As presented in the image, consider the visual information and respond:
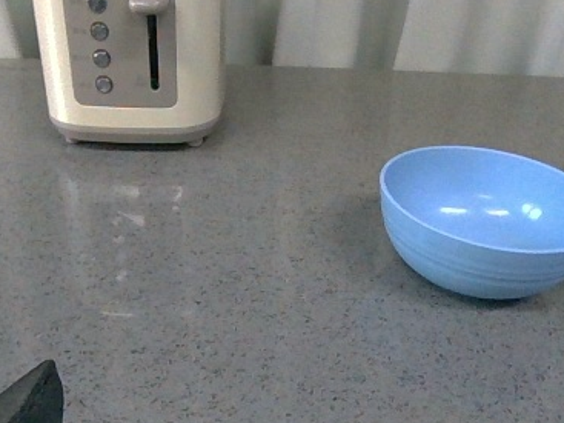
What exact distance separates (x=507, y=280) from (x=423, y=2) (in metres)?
0.51

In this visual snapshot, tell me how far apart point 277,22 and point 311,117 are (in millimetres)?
201

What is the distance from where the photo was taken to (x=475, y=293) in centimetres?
35.8

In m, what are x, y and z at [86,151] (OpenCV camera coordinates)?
(-0.170, -0.052, 0.532)

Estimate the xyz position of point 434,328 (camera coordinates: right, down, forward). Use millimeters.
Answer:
(86, 66, 347)

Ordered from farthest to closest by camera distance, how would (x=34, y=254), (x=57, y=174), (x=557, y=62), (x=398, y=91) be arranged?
(x=557, y=62), (x=398, y=91), (x=57, y=174), (x=34, y=254)

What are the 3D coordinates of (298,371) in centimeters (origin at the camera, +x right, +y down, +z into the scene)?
(0.9, 8.2, 30.9)

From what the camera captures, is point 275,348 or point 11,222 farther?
point 11,222

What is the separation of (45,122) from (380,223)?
0.34 meters

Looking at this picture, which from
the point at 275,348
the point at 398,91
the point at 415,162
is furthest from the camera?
the point at 398,91

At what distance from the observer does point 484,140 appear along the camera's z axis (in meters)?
0.61

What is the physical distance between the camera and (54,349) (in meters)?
0.31

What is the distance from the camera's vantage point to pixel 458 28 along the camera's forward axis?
783 millimetres

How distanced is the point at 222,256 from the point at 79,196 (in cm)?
13.7

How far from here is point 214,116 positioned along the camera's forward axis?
1.788 feet

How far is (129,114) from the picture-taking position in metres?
0.51

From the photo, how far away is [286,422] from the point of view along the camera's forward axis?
28.0 centimetres

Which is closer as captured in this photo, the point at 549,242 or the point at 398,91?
the point at 549,242

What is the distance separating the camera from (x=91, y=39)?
1.578 feet

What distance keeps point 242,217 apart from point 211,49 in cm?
15.3

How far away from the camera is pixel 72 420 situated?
271mm

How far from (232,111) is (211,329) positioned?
0.35 metres

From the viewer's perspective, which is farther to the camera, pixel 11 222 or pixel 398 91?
pixel 398 91
